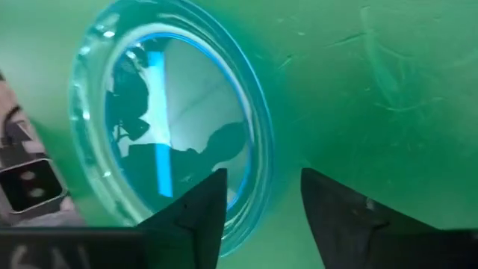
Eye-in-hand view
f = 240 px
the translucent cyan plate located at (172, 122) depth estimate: 150 mm.
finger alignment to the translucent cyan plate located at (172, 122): Left 53 mm; up 11 mm.
